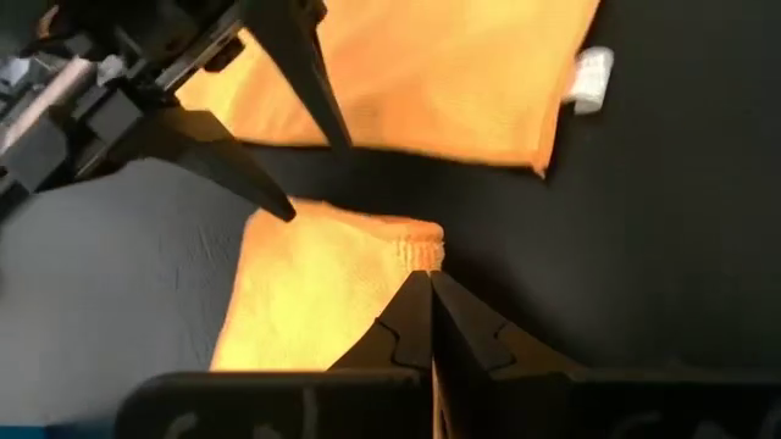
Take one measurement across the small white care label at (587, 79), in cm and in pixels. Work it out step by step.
Real size ~ 1.3 cm
Opposite edges: (575, 76), (607, 85)
Apparent size = sqrt((607 - 575)**2 + (85 - 76)**2) = 33 px
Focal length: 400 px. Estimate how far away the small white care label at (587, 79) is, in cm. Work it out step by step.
Distance = focal length * real size / apparent size = 400 * 1.3 / 33 = 15.8 cm
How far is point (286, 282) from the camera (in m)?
0.206
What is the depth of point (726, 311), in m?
0.125
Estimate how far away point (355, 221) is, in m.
0.181
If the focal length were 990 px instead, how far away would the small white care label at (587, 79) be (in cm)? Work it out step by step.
Distance = focal length * real size / apparent size = 990 * 1.3 / 33 = 39.0 cm
